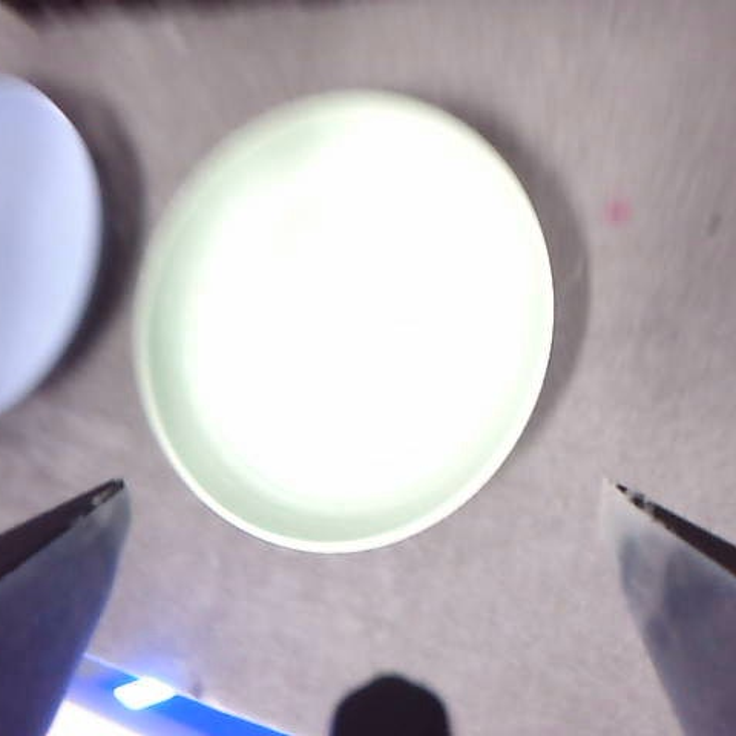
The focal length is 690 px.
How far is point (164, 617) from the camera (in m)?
0.349
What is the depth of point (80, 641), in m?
0.090
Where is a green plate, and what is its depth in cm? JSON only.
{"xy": [347, 315], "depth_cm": 32.6}
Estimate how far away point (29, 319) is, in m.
0.401
